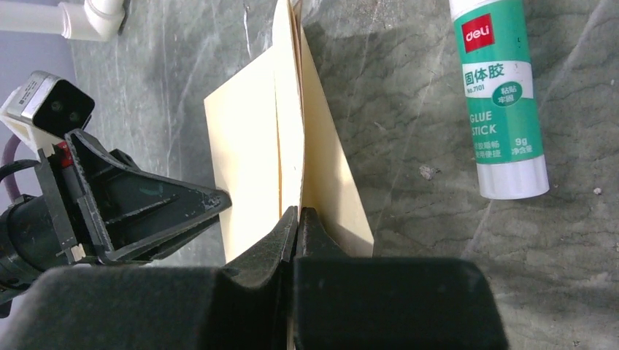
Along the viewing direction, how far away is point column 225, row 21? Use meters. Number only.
0.213
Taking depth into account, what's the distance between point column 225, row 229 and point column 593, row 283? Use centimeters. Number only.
22.1
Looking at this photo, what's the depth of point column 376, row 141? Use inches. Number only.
5.9
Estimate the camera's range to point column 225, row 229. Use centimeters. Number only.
25.2
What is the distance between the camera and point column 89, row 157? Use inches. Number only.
8.5
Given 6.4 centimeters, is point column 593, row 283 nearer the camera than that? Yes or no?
No
